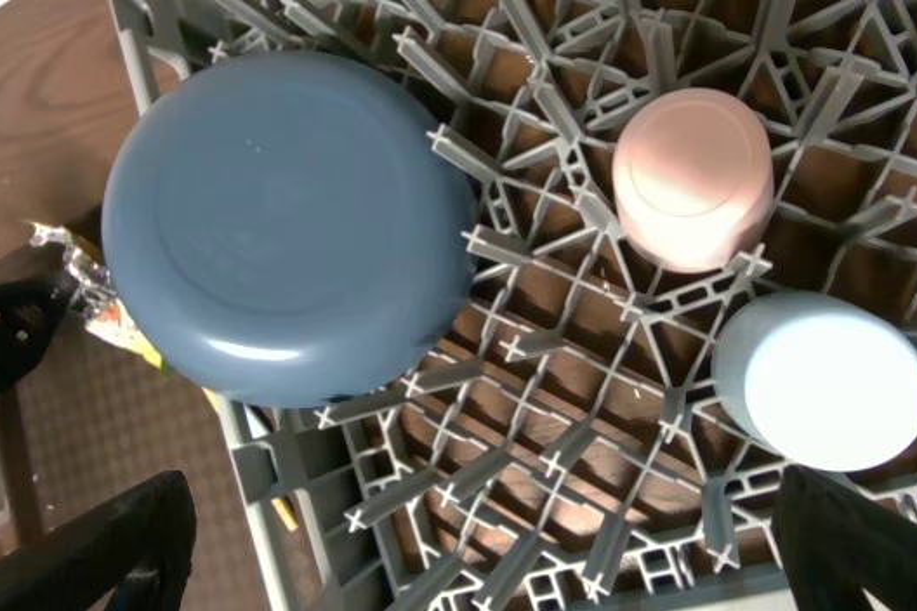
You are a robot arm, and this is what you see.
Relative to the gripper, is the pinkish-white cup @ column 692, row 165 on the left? Nope.
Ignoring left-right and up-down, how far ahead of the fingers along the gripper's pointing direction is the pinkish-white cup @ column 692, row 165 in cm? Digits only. 14.1
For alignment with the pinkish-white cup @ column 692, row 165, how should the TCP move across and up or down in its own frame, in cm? 7.5 to the right, 3.3 up
